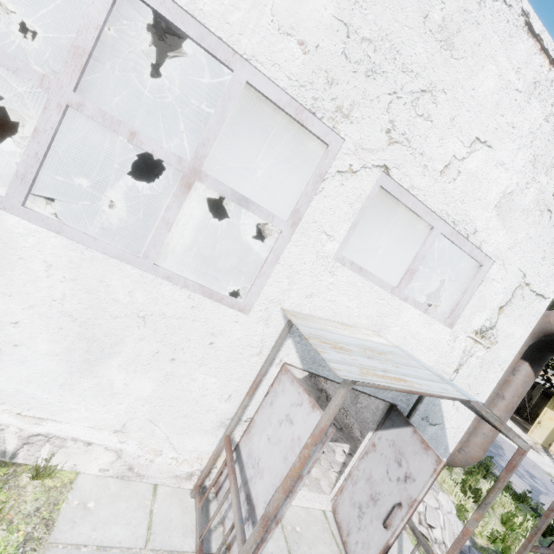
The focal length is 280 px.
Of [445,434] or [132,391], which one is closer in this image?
[132,391]

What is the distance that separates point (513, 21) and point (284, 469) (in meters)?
6.34

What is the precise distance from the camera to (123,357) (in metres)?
3.28

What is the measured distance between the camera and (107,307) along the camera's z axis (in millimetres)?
3098

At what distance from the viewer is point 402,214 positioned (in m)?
9.68

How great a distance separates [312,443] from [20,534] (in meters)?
3.03

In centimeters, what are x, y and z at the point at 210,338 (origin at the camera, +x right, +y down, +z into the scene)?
(-84, 79, 353)

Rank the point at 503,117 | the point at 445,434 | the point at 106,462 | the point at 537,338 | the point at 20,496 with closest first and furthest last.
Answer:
the point at 20,496 → the point at 106,462 → the point at 503,117 → the point at 445,434 → the point at 537,338

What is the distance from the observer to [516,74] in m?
3.82

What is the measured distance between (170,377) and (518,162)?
5.88m

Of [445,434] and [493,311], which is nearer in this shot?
[493,311]

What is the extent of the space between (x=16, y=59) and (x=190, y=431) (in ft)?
14.3

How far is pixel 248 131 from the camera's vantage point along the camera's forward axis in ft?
34.3

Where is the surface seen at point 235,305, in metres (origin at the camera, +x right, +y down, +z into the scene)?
(-0.53, 0.36, 3.55)

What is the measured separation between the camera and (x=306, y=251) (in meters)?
3.60

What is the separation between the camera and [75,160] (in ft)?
30.0

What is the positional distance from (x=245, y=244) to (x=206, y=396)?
11650 mm

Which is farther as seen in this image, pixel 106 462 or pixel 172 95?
pixel 172 95

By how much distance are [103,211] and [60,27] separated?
25.3 feet

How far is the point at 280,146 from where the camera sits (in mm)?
10250

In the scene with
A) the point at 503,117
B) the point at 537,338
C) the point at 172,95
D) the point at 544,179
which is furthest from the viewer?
the point at 172,95

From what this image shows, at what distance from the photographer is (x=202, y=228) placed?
10.9 meters

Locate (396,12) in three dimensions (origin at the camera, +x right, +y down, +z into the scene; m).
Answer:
(1.36, -3.03, 3.17)
